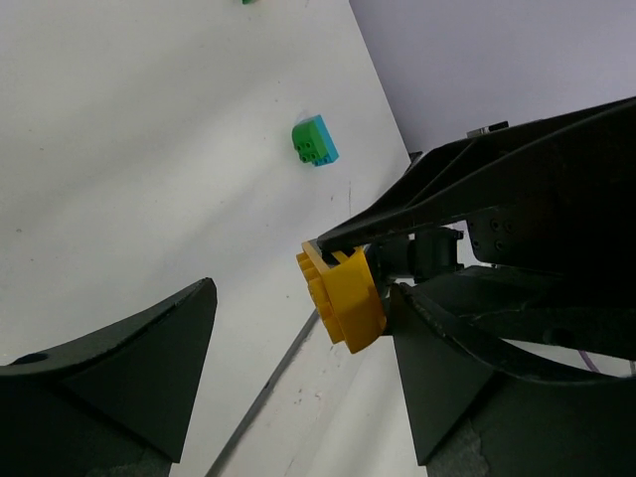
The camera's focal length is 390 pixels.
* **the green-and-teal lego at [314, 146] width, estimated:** 5 cm
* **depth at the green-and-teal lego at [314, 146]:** 50 cm
